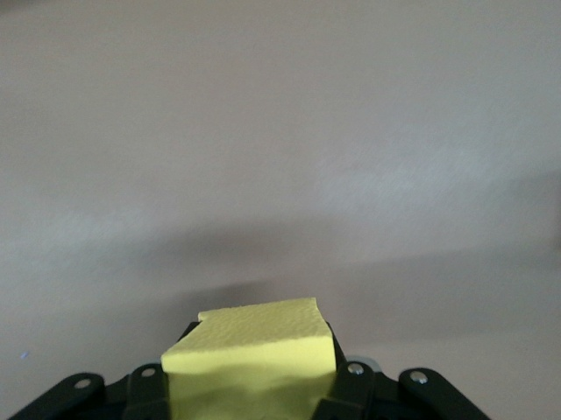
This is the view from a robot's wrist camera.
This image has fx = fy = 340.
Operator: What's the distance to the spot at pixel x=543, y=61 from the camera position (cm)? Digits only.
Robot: 26.1
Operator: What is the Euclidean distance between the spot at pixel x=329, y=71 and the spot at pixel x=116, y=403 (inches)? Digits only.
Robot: 10.3
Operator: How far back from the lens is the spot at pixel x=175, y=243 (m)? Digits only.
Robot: 0.286
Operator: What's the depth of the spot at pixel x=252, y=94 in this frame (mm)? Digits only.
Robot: 281
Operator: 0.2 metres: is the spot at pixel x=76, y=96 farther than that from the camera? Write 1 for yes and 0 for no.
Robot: 1
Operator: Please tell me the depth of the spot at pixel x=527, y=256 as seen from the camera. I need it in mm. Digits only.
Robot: 261
